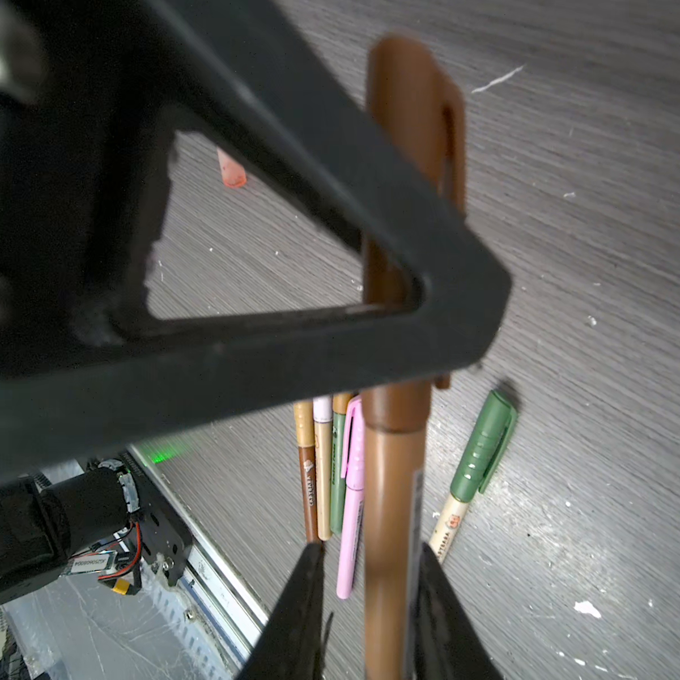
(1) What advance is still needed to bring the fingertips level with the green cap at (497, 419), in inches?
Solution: 3.5
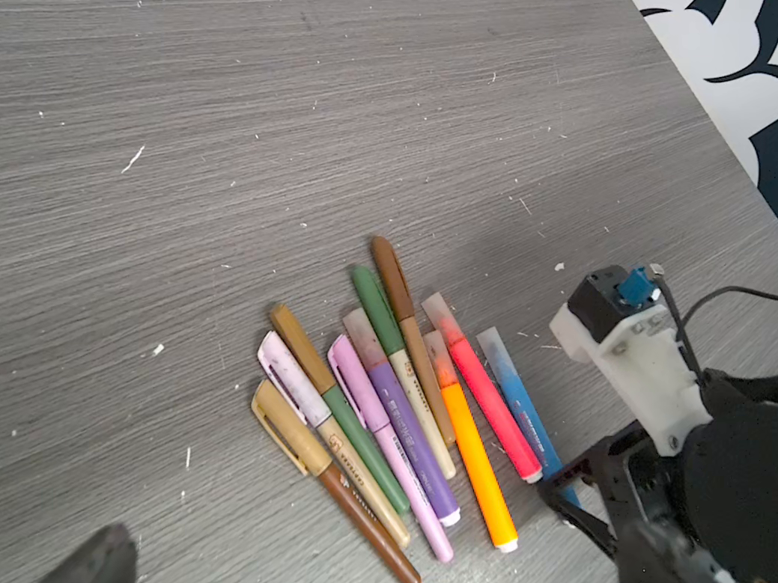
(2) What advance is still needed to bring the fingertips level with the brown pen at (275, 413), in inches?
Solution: 6.1
